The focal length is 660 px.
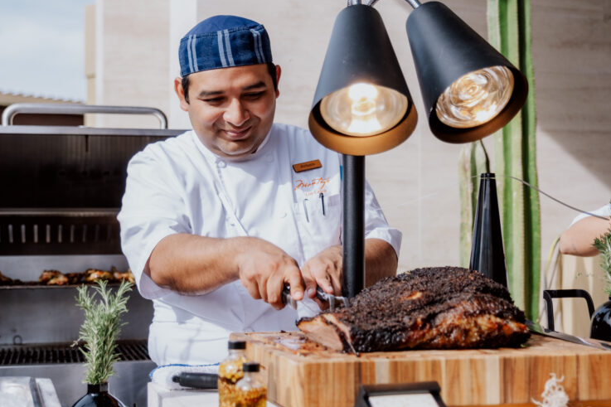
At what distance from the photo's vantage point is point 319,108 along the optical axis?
100cm

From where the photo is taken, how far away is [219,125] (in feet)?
5.64

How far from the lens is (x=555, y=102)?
11.9ft

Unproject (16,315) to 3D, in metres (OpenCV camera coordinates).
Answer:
(-1.33, 0.51, 3.01)

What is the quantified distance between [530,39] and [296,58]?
1.11 metres

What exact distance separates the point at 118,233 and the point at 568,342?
8.19 ft

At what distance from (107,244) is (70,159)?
472mm

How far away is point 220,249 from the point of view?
4.56 feet

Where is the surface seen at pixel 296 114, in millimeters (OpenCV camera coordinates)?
(-45, -433, 3215)

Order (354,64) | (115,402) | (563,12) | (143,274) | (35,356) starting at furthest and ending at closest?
(563,12) → (35,356) → (143,274) → (115,402) → (354,64)

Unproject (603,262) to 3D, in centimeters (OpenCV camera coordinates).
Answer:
(59, 12, 131)

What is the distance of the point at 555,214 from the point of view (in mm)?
3614

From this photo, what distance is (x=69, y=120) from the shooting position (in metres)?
8.30

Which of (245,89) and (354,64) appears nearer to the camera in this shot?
(354,64)

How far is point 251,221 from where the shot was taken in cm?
187

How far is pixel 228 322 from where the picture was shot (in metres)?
1.73

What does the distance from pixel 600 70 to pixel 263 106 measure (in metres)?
2.69

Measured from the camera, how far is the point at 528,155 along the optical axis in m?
2.58

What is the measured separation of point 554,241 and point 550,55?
1024 mm

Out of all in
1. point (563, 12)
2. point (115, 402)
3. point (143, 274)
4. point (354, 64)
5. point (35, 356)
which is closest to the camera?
point (354, 64)

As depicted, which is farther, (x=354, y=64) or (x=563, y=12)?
(x=563, y=12)

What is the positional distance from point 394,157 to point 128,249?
199 centimetres

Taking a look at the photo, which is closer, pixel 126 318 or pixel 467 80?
pixel 467 80
